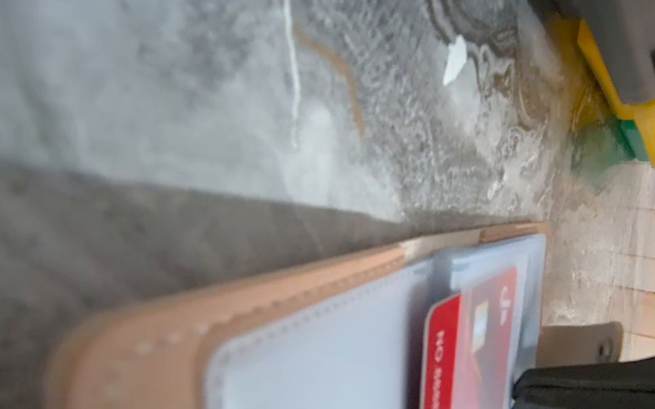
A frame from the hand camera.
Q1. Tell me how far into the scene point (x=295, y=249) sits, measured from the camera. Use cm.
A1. Around 7.3 cm.

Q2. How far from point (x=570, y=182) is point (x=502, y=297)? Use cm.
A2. Around 10.2 cm.

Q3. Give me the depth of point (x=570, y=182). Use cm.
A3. Around 19.0 cm.

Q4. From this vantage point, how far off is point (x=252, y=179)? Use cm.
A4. Around 6.7 cm.

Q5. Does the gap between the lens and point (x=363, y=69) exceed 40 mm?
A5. Yes.

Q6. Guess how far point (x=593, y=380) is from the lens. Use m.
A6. Around 0.115 m.

